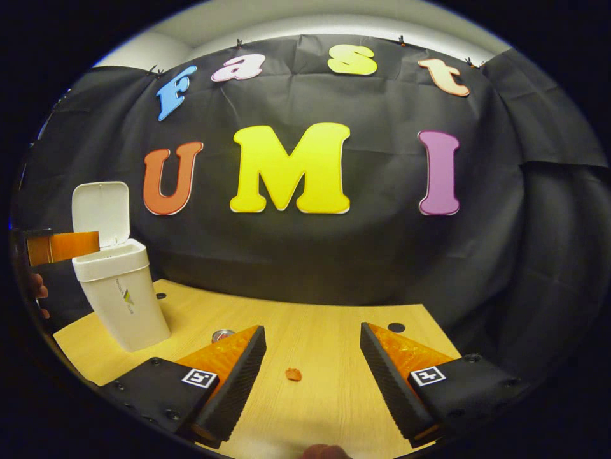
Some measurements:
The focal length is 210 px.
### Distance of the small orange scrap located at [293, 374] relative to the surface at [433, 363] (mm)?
395 millimetres

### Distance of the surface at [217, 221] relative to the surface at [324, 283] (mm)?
403 millimetres

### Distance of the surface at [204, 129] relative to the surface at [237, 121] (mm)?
132 millimetres

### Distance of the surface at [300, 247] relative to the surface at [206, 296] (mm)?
417 millimetres

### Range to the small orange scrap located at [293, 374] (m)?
0.334 metres

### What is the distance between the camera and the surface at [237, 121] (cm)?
56.8 centimetres

